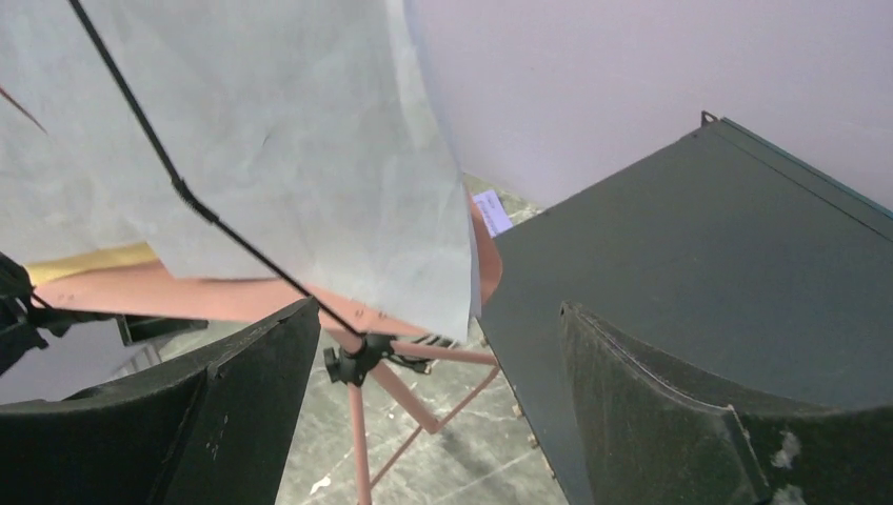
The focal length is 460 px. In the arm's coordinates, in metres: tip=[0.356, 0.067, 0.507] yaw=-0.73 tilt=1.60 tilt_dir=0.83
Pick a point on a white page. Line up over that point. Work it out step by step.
White page: at (261, 79)
Where the gripper would land: (535, 473)
Offset right in the picture ≈ -0.045 m
Offset up in the picture ≈ 0.064 m
Picture right, in the arm's axes = (cos(yaw), sin(yaw)) = (cos(-0.73), sin(-0.73)) = (0.745, -0.667)
Picture up, in the arm's axes = (-sin(yaw), cos(yaw)) = (0.667, 0.745)
Move = offset right × picture right + offset up × picture up = -0.045 × (0.745, -0.667) + 0.064 × (0.667, 0.745) = (0.009, 0.078) m
New position = tip + move = (0.356, 0.067) + (0.009, 0.078) = (0.365, 0.145) m
Distance to move = √(0.009² + 0.078²) = 0.079 m
Lined up before moving (within 0.02 m)? 0.079 ≥ 0.02, so no
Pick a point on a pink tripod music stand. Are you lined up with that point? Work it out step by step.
Pink tripod music stand: at (94, 291)
Where the gripper would land: (535, 473)
Offset right in the picture ≈ -0.280 m
Offset up in the picture ≈ 0.105 m
Picture right, in the arm's axes = (cos(yaw), sin(yaw)) = (cos(-0.73), sin(-0.73)) = (0.745, -0.667)
Picture up, in the arm's axes = (-sin(yaw), cos(yaw)) = (0.667, 0.745)
Move = offset right × picture right + offset up × picture up = -0.280 × (0.745, -0.667) + 0.105 × (0.667, 0.745) = (-0.139, 0.265) m
New position = tip + move = (0.356, 0.067) + (-0.139, 0.265) = (0.217, 0.332) m
Distance to move = √((-0.139)² + 0.265²) = 0.299 m
Lined up (within 0.02 m)? 0.299 ≥ 0.02, so no
